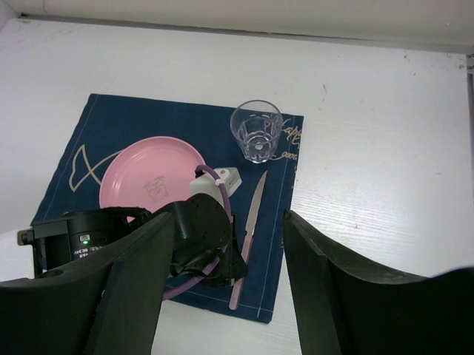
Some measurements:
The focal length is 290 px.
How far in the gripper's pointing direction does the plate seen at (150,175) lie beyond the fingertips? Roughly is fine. 27 centimeters
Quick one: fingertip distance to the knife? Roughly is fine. 35 centimeters
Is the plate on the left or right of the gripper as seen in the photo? Left
